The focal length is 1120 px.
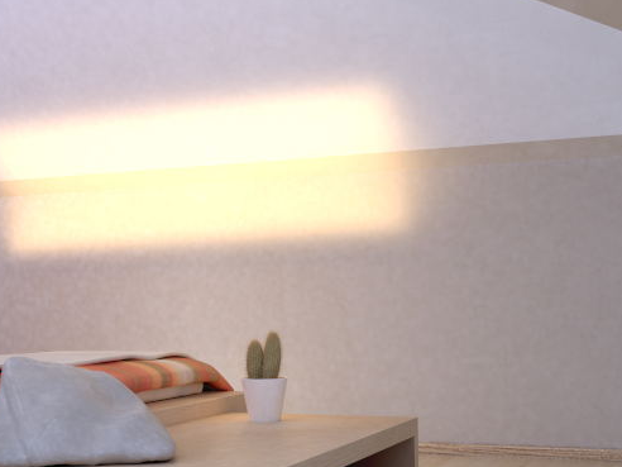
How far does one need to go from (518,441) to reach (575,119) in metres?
1.34

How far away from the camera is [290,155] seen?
5069 millimetres

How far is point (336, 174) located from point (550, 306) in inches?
43.4

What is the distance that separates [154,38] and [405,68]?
108 centimetres

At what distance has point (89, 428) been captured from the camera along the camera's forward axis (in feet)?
8.19

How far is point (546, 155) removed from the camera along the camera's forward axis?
4751 millimetres

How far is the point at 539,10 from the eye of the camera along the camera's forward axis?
434 cm

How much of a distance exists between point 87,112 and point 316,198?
113 centimetres

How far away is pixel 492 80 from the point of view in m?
4.58

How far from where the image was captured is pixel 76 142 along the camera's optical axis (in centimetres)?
533

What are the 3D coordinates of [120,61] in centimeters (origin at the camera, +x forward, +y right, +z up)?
(495, -84, 75)

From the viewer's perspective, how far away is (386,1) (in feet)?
14.6

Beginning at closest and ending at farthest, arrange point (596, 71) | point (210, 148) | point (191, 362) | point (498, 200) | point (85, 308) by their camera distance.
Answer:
point (191, 362)
point (596, 71)
point (498, 200)
point (210, 148)
point (85, 308)

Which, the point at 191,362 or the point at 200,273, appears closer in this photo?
the point at 191,362

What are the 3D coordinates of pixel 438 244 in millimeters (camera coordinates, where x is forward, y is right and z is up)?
(4904, 545, -52)

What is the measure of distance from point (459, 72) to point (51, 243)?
2246 mm

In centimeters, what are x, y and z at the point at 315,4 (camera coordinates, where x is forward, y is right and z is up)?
(454, 1, 90)

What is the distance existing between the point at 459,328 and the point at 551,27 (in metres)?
1.30

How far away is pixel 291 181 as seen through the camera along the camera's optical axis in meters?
5.15

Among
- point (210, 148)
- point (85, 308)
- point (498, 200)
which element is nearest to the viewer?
point (498, 200)

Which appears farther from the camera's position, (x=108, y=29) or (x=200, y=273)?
(x=200, y=273)

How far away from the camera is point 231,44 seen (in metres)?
4.76
